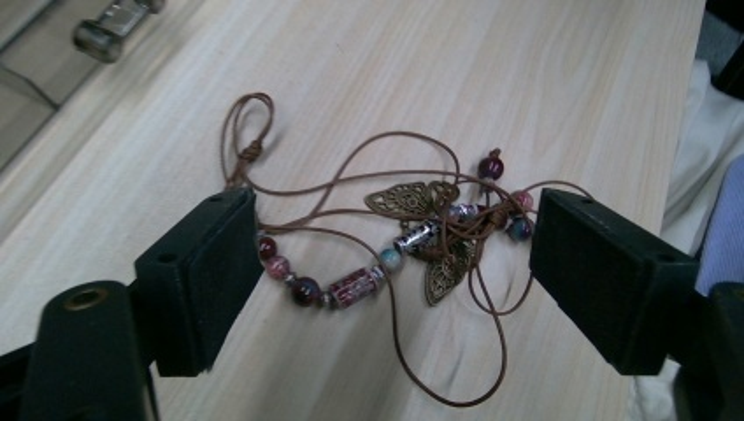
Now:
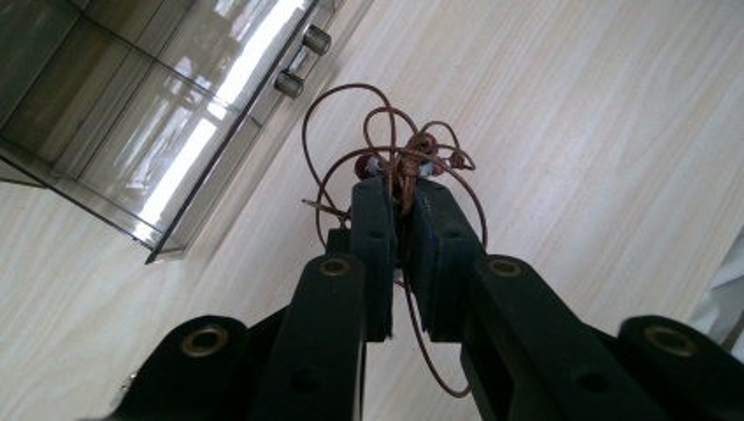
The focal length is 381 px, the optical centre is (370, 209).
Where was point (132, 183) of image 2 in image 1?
out of view
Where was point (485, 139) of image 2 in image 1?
[378, 124]
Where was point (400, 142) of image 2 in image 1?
[270, 129]
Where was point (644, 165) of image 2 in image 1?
[558, 151]
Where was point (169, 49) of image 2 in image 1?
out of view
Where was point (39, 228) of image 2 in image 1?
out of view
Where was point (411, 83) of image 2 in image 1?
[281, 60]
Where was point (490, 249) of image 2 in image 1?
hidden
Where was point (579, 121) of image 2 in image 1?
[483, 105]
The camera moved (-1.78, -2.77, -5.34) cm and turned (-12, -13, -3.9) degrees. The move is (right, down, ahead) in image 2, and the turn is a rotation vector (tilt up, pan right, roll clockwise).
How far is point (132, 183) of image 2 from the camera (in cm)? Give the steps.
Match in image 1: out of view, so can't triangulate
Depth: about 19.5 cm
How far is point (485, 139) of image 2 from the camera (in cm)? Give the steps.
Match in image 1: (378, 124)
Lens distortion: small
Corrected for the turn = (378, 124) rotated by (12, 13, 3.9) degrees = (480, 34)
Disparity in y = 34 - 139 = -105 px
Pixels from centre = 34 - 209 = -175 px
Depth = (focal length * move down - pixels from centre * move ahead) / disparity = (381 * (-2.77) - (-175) * (-5.34)) / (-105) = (-1055.37 - 934.5) / (-105) = -1989.87 / (-105) = 19.0 cm
